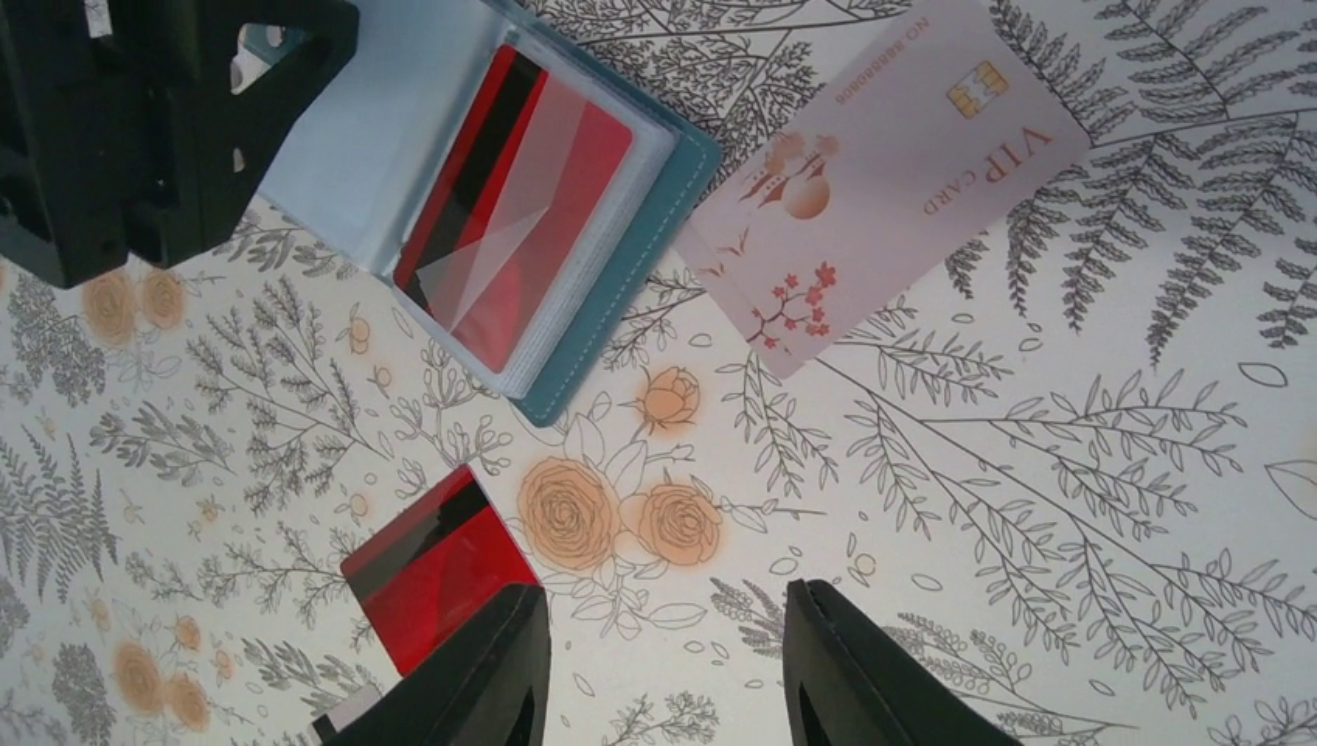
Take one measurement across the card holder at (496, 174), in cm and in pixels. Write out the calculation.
True size ≈ 9.7 cm
Opposite edges: (397, 296), (569, 43)
Size in pixels = √((569 - 397)² + (296 - 43)²) = 306 px
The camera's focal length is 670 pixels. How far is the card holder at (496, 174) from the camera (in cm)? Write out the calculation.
Depth = focal length · true size / size in pixels = 670 · 9.7 / 306 = 21.2 cm
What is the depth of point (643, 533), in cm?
21.4
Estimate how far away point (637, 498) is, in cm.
21.3
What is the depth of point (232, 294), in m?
0.28
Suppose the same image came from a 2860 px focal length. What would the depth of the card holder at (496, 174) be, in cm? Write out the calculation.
Depth = focal length · true size / size in pixels = 2860 · 9.7 / 306 = 90.7 cm
